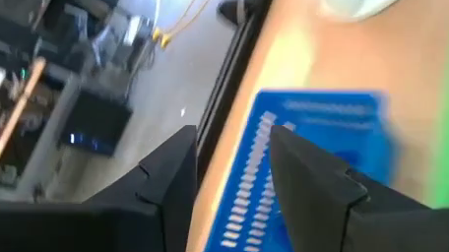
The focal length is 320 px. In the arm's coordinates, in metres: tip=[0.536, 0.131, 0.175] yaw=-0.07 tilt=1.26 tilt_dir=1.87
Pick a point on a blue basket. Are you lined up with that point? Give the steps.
Blue basket: pixel (334, 123)
Where the gripper would land if it went straight down: (425, 243)
Error right in the picture ≈ -0.024 m
Error up in the picture ≈ 0.095 m
Picture right, in the arm's axes = (cos(yaw), sin(yaw)) = (cos(-0.07), sin(-0.07)) = (0.998, -0.070)
Picture up, in the arm's axes = (-sin(yaw), cos(yaw)) = (0.070, 0.998)
Move = error right × picture right + error up × picture up = -0.024 × (0.998, -0.070) + 0.095 × (0.070, 0.998) = (-0.017, 0.096) m
Target = tip + move = (0.536, 0.131) + (-0.017, 0.096) = (0.519, 0.227) m
Distance to move = √((-0.017)² + 0.096²) = 0.097 m
Lined up (within 0.02 m)? 0.097 ≥ 0.02, so no
